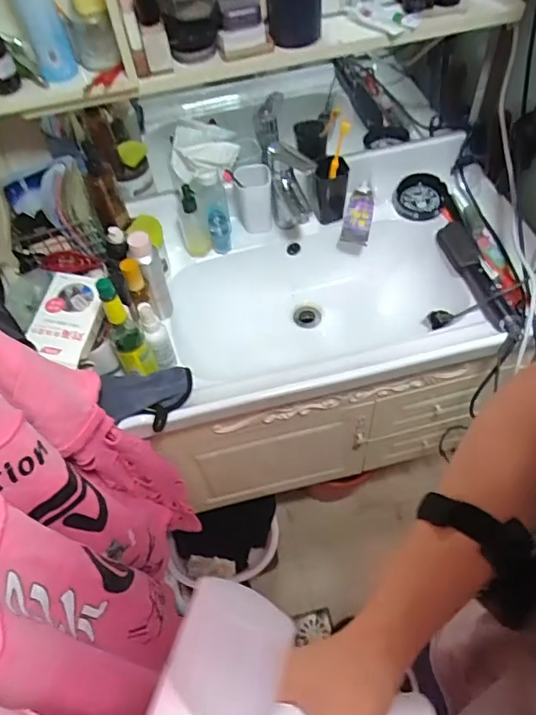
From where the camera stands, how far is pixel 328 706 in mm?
324

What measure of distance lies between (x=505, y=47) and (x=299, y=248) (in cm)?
53.7

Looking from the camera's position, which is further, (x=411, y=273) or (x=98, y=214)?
(x=411, y=273)

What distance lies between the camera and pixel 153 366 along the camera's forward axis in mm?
844

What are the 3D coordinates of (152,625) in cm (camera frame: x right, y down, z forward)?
(-16.6, 38.4, 75.1)

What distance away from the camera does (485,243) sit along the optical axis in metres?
1.02

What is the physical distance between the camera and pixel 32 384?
0.58m

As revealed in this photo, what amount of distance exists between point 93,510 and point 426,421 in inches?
28.26

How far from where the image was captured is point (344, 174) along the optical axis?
1069 millimetres

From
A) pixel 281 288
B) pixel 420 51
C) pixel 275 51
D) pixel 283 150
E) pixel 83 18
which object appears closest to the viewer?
pixel 83 18

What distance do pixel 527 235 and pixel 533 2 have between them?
1.257 ft

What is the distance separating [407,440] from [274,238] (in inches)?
21.06

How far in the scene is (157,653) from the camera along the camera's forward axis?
2.590 feet

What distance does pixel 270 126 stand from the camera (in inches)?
41.49

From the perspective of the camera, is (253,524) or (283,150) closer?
(283,150)

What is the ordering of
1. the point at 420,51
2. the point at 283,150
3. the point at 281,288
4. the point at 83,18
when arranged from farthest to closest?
the point at 420,51
the point at 281,288
the point at 283,150
the point at 83,18

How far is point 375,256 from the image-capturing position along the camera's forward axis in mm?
1140

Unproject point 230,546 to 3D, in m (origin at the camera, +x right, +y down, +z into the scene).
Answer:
(-0.094, 0.474, 1.313)

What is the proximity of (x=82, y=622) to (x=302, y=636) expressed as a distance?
0.90 m

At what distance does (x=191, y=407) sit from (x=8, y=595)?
403 mm

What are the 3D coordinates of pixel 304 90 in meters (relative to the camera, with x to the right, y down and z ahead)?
(0.102, -0.745, 1.462)

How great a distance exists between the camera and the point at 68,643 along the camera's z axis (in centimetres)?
51.9
